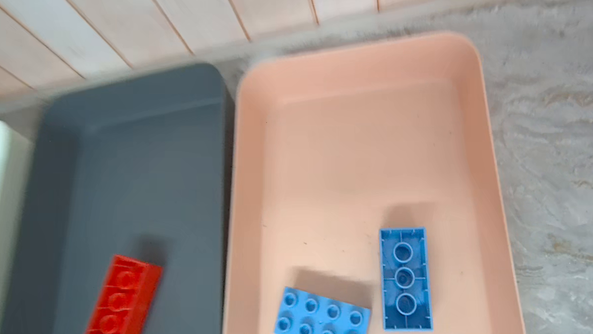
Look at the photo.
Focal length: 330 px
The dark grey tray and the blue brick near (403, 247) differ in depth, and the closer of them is the blue brick.
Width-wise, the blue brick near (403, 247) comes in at 3.1 centimetres.
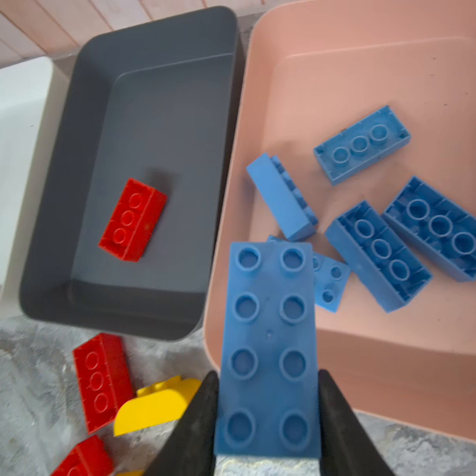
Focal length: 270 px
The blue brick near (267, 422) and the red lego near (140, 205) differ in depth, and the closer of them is the blue brick.
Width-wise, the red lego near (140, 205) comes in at 3.8 centimetres.
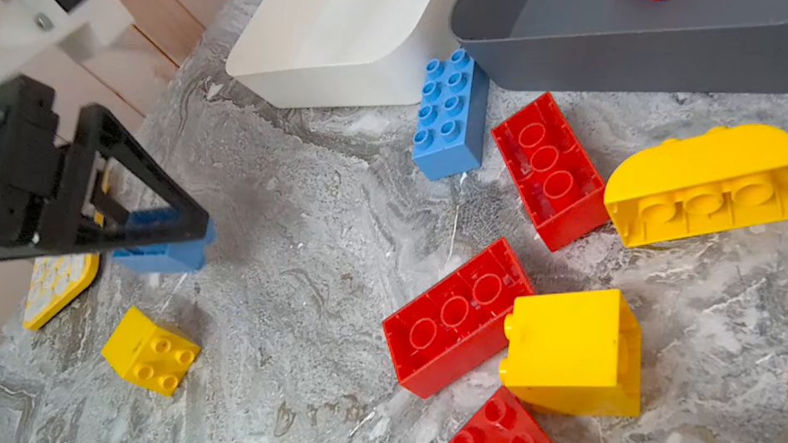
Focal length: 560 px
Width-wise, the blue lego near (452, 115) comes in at 3.6 centimetres.
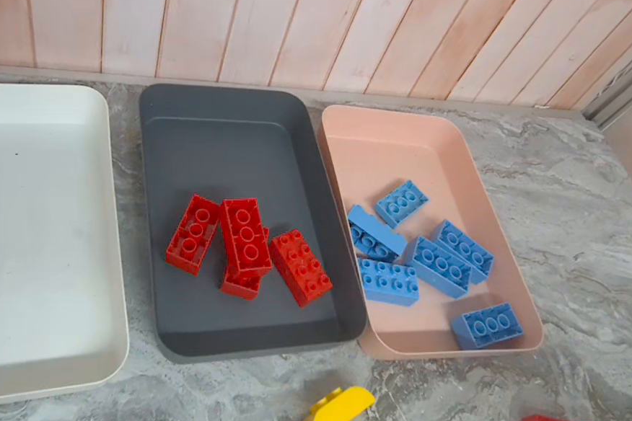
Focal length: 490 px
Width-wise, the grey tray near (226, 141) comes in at 18.7 centimetres.
